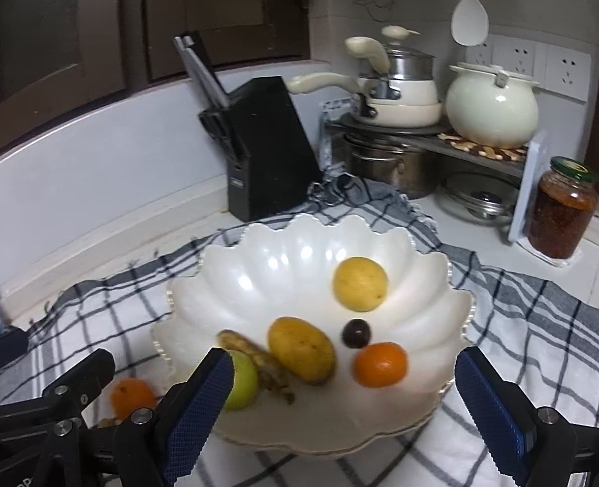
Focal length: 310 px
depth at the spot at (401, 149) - 50.0 cm
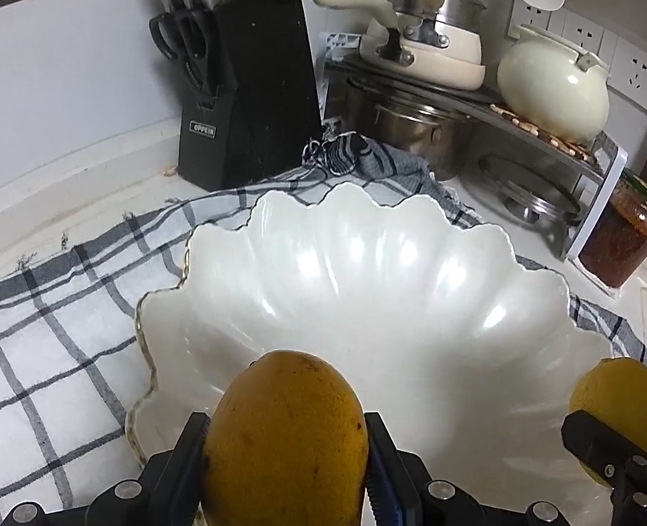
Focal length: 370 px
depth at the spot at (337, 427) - 8.9 cm
